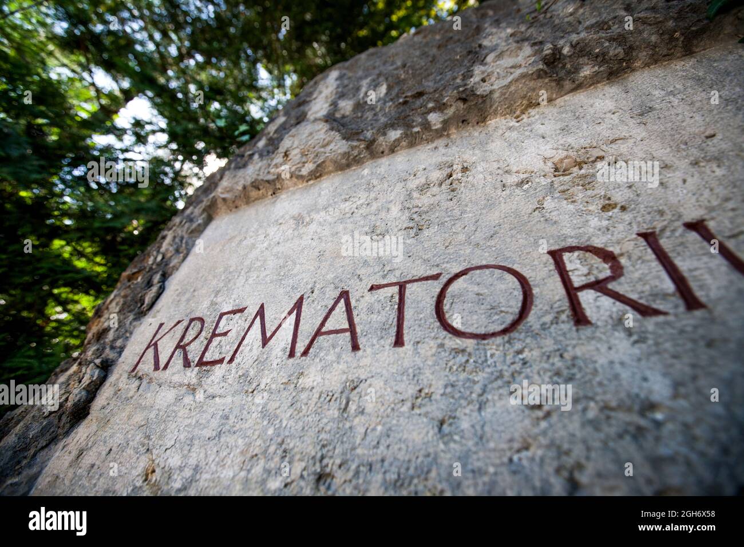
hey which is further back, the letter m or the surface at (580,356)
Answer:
letter m
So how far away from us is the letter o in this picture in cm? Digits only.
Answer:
29.7
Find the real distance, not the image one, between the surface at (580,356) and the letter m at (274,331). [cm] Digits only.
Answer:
31.0
